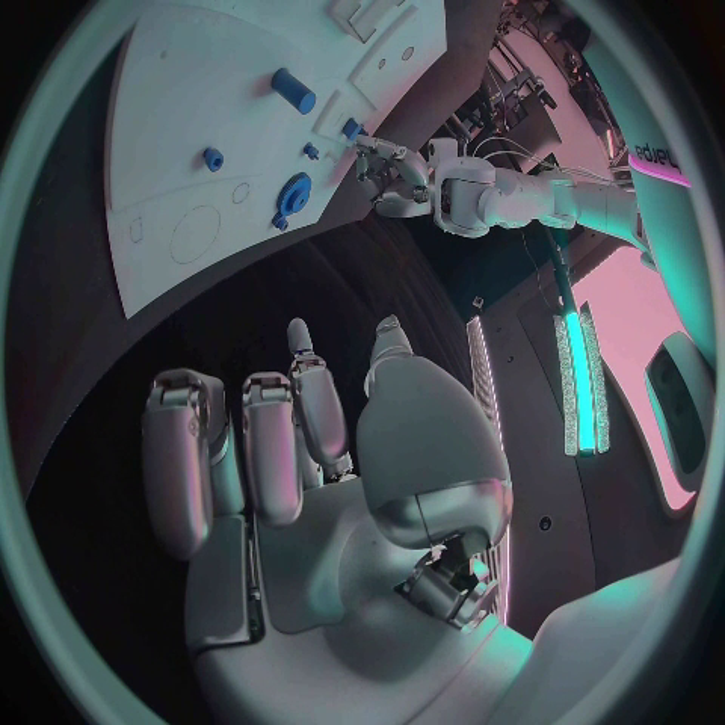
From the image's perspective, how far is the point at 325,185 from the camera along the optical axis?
31.7 cm

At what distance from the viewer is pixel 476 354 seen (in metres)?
2.189

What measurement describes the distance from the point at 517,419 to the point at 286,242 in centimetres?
177.5

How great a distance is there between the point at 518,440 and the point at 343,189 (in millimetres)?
1651

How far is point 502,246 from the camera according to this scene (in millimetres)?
2188

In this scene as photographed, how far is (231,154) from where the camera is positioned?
127mm

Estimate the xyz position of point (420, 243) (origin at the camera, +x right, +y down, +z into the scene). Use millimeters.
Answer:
(891, -1316, 2567)

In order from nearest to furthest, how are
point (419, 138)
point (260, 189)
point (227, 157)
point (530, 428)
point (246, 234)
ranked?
point (227, 157), point (260, 189), point (246, 234), point (419, 138), point (530, 428)

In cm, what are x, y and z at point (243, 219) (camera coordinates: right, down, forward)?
(-14.5, -14.7, 21.4)

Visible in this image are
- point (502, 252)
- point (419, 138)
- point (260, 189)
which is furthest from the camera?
point (502, 252)

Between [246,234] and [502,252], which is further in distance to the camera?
[502,252]

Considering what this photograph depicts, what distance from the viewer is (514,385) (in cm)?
148.6

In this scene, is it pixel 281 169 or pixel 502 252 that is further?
pixel 502 252

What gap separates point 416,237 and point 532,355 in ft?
6.227

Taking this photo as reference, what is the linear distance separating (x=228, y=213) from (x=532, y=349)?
7.438ft

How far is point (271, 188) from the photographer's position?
0.700ft

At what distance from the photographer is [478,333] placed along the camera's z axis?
7.919 ft

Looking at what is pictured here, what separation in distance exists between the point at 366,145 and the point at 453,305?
2836mm

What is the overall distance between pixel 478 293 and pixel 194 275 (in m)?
3.117

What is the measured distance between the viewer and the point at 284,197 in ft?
0.775

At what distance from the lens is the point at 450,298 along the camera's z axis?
2688 millimetres

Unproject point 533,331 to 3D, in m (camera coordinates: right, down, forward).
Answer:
(1.819, -0.250, 1.608)

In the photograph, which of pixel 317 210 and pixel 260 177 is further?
pixel 317 210
